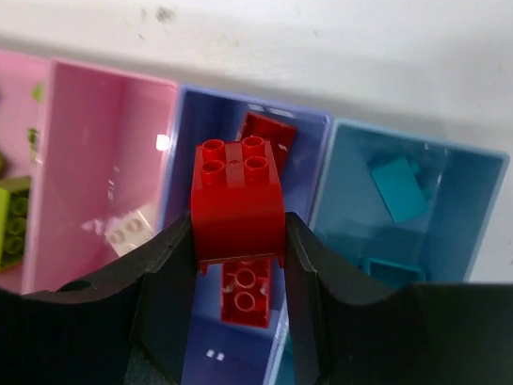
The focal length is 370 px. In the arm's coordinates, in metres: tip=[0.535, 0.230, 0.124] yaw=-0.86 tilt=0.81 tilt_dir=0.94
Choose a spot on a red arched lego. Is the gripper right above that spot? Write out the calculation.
Red arched lego: pixel (236, 196)
Going straight down, the gripper lands at: (241, 219)
Error right in the image ≈ 0.003 m
Error up in the image ≈ 0.012 m
Image right, in the arm's axes = (cos(yaw), sin(yaw)) = (cos(-0.86), sin(-0.86)) = (0.652, -0.758)
Image up, in the arm's axes = (-sin(yaw), cos(yaw)) = (0.758, 0.652)
Move = error right × image right + error up × image up = 0.003 × (0.652, -0.758) + 0.012 × (0.758, 0.652) = (0.011, 0.006) m
Target = tip + move = (0.535, 0.230) + (0.011, 0.006) = (0.546, 0.236) m
Distance to move = √(0.011² + 0.006²) = 0.013 m
Lined up (within 0.02 m)? 0.013 < 0.02, so yes
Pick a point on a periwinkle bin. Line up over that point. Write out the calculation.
Periwinkle bin: pixel (205, 344)
Going straight down, the gripper lands at: (241, 219)
Error right in the image ≈ -0.047 m
Error up in the image ≈ -0.103 m
Image right, in the arm's axes = (cos(yaw), sin(yaw)) = (cos(-0.86), sin(-0.86)) = (0.652, -0.758)
Image up, in the arm's axes = (-sin(yaw), cos(yaw)) = (0.758, 0.652)
Move = error right × image right + error up × image up = -0.047 × (0.652, -0.758) + (-0.103) × (0.758, 0.652) = (-0.109, -0.032) m
Target = tip + move = (0.535, 0.230) + (-0.109, -0.032) = (0.426, 0.198) m
Distance to move = √((-0.109)² + (-0.032)²) = 0.114 m
Already lined up (within 0.02 m)? 0.114 ≥ 0.02, so no
